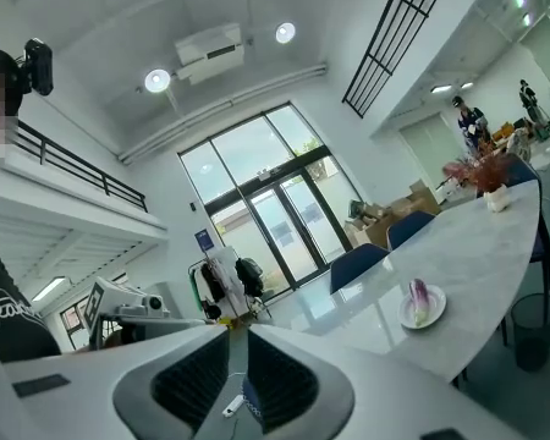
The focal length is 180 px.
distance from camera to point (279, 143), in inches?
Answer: I'd estimate 192.8 inches.
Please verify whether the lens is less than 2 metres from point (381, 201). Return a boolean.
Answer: false
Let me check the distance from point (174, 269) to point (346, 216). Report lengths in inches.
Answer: I get 170.8 inches.
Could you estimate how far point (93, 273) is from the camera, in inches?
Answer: It's roughly 124.1 inches from the lens.
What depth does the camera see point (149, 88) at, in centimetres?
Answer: Around 281.3 centimetres.
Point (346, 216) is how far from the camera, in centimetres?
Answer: Looks like 463.7 centimetres.
